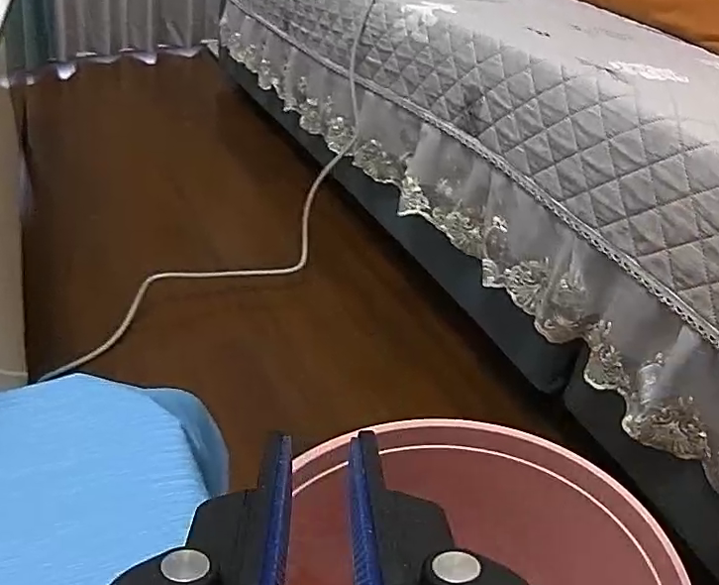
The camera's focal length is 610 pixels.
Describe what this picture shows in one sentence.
A black gripper is held over a round pink container on a dark brown wooden floor, with something light blue on the left, a pale cable across the floor, and a piece of furniture with a grey lace-edged cover on the right.
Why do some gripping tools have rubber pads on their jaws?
Rubber pads add friction and cushion the object, so it is less likely to slip or get scratched.
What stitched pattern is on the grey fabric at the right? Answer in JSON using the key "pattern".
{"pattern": "diamond-shaped quilting"}
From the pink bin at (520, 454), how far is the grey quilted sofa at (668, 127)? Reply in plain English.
It comes to 31.6 cm.
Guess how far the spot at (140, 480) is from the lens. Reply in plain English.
24.7 cm.
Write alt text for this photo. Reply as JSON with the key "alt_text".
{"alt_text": "View past a gripper's two jaws toward a pink container, a wooden floor with a trailing cable, and furniture draped in a grey cover."}
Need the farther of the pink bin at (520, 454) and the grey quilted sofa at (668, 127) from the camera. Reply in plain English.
It would be the grey quilted sofa.
